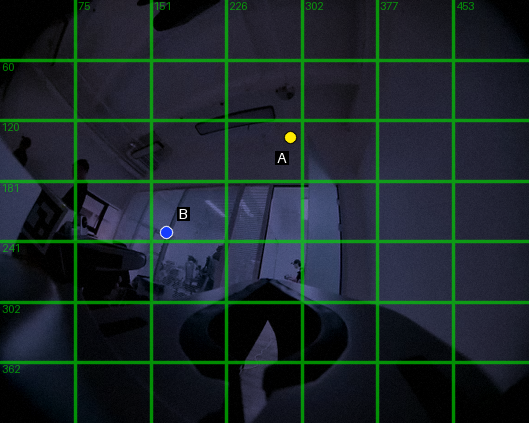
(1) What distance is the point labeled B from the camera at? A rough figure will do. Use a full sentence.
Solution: By my estimate, the point labeled B is 2.1 m from the camera.
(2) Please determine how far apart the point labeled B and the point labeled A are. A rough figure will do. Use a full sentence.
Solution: The distance separating the point labeled B and the point labeled A is roughly 2.8 m.
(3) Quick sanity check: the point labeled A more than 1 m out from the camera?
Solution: Yes.
